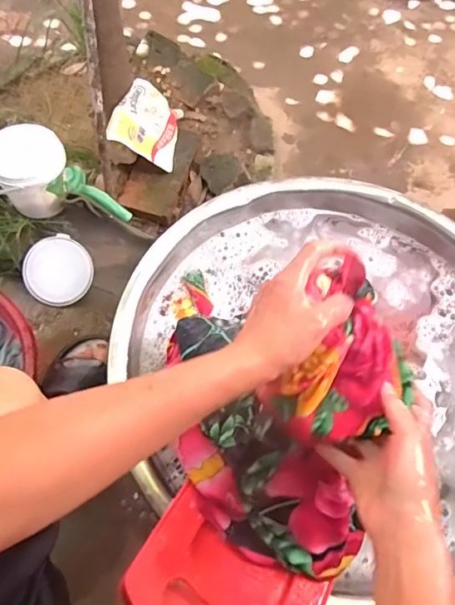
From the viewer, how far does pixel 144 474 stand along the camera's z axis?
1.918 feet

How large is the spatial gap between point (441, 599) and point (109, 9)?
0.94 metres

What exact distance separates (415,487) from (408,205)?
1.845 ft

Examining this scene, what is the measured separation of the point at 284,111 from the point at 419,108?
0.34m

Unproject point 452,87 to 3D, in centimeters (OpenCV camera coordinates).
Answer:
(58.1, -55.7, 116.4)

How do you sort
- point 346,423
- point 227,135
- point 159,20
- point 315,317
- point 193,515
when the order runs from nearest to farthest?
point 315,317 → point 346,423 → point 193,515 → point 227,135 → point 159,20

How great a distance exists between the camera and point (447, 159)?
1.08 metres

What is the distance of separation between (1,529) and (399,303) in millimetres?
652

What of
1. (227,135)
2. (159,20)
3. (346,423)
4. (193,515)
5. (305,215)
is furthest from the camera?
(159,20)

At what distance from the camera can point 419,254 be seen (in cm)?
81.3

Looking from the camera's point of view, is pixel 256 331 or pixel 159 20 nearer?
pixel 256 331

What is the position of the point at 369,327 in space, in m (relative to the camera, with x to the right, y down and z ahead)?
(0.128, 0.022, 0.416)

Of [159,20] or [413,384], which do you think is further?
[159,20]

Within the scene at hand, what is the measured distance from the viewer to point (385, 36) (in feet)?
4.04

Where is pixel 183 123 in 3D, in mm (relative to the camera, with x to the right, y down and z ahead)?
(-97, -402, 1036)

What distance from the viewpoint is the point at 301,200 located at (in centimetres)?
89.3

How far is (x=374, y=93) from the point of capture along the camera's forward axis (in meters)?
1.15

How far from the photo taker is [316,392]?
16.09 inches

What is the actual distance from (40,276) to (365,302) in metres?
0.64

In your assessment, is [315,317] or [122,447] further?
[315,317]

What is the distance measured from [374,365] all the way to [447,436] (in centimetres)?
36.4

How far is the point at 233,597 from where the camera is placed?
1.682 ft

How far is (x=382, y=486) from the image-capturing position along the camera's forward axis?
1.231ft
